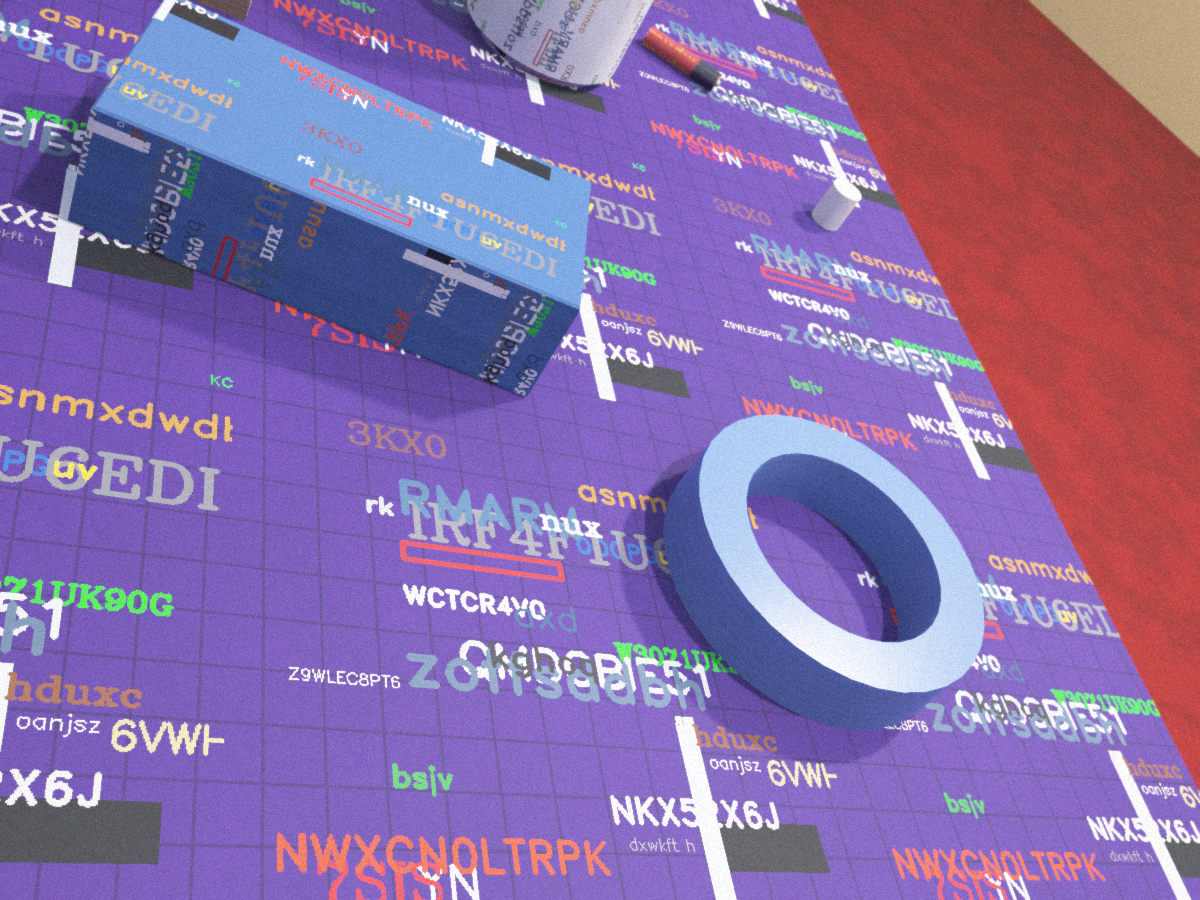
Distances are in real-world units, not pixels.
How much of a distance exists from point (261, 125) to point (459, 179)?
0.065m

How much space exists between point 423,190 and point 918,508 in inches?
8.04

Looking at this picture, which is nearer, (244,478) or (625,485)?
(244,478)

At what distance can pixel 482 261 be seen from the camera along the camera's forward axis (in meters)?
0.374

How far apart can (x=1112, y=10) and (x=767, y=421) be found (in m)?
3.634

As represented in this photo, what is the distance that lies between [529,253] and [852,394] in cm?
17.8

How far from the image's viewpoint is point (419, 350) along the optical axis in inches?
15.63

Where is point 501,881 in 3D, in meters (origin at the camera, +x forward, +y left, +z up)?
(0.292, 0.024, -0.105)

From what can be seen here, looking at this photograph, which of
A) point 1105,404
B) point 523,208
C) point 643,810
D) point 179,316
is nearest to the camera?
point 643,810

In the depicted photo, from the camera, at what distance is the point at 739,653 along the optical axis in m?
0.369

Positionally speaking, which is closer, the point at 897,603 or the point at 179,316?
the point at 179,316

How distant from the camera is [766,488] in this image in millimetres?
432

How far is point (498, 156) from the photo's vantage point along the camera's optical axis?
1.368 ft

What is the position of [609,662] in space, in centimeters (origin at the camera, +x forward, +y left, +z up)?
(35.2, -0.3, -6.2)

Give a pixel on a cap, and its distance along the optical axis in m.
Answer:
(836, 205), 0.582 m

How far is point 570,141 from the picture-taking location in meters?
0.534

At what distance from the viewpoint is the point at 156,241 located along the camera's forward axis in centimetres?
37.0

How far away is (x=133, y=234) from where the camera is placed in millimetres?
369
